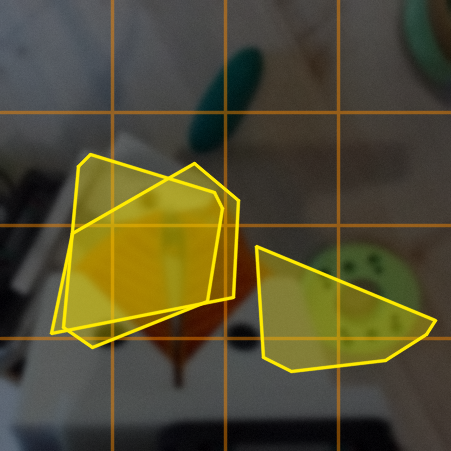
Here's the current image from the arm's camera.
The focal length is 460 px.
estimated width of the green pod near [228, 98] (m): 0.033
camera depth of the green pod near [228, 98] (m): 0.340
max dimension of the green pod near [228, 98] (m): 0.089
